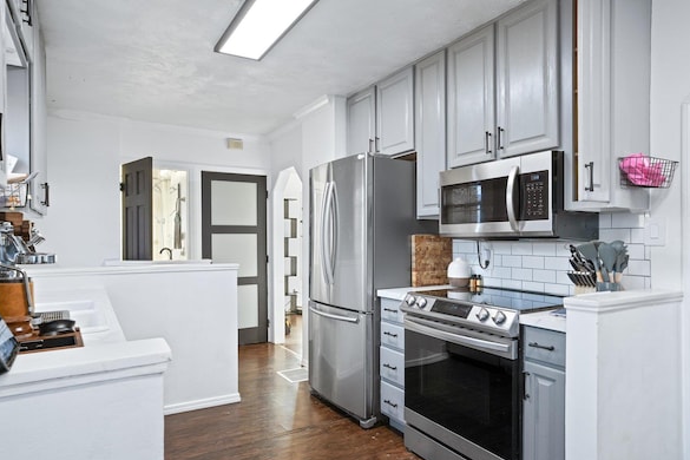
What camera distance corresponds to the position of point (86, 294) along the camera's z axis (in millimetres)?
2834

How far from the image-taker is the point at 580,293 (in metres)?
2.29

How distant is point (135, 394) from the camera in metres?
1.10

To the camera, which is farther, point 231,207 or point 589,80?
point 231,207

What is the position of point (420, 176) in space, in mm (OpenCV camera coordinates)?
(522, -371, 3226)

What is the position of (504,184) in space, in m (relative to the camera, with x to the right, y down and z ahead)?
(0.86, -0.24, 2.50)

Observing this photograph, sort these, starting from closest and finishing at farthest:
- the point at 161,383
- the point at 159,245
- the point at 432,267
the point at 161,383
the point at 432,267
the point at 159,245

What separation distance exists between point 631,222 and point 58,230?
479 cm

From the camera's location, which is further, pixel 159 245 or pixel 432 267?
pixel 159 245

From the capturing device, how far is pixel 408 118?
3333mm

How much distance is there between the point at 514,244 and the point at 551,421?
1.26 m

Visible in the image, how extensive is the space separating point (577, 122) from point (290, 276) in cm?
597

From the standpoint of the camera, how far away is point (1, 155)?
1.20 meters

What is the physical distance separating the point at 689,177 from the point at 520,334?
1.01 m

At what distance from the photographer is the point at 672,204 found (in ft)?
6.95

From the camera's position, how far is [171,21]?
2661mm

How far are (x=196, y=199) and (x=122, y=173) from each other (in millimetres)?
810

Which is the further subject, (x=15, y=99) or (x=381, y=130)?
(x=381, y=130)

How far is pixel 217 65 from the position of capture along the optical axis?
11.0 ft

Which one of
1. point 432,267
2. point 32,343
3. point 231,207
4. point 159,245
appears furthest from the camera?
point 159,245

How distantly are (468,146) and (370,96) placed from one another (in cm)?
123

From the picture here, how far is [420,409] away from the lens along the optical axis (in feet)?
8.76

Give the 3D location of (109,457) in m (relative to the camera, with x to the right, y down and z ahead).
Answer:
(-0.54, 0.52, 1.07)
